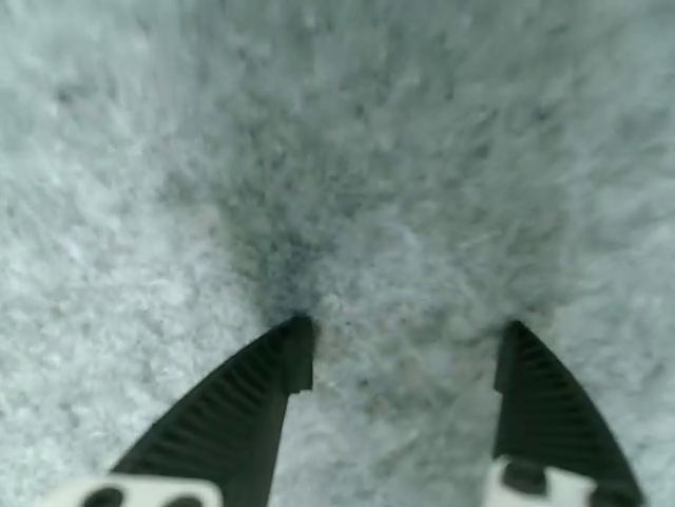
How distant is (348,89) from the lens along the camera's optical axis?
0.279 feet

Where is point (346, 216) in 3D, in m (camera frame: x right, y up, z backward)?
(0.002, 0.008, -0.098)

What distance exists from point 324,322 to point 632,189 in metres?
0.07

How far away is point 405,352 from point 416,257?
1.12 inches

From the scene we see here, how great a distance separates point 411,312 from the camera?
0.11 meters

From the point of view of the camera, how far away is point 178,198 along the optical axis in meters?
0.10

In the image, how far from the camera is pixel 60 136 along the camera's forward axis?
0.289ft

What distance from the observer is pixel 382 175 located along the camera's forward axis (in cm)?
9.4

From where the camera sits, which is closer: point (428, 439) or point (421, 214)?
point (421, 214)

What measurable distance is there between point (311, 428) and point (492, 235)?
0.243ft

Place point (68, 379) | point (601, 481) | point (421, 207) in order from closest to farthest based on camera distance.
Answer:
point (601, 481) < point (421, 207) < point (68, 379)

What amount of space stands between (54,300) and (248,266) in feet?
0.15

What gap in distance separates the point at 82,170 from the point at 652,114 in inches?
4.24

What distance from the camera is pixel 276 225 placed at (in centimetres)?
9.9

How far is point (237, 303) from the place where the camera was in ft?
0.36

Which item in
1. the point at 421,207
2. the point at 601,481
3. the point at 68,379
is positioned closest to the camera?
the point at 601,481

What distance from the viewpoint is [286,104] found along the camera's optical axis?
3.39 inches

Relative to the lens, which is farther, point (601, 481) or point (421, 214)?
point (421, 214)

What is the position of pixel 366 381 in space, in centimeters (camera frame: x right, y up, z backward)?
(0.8, -3.3, -12.5)

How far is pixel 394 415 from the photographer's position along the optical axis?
0.13 m

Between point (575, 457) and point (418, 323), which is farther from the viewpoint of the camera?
point (418, 323)

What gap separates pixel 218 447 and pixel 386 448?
70 millimetres

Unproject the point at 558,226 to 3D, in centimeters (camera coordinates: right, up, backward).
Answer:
(4.7, 0.6, -10.1)
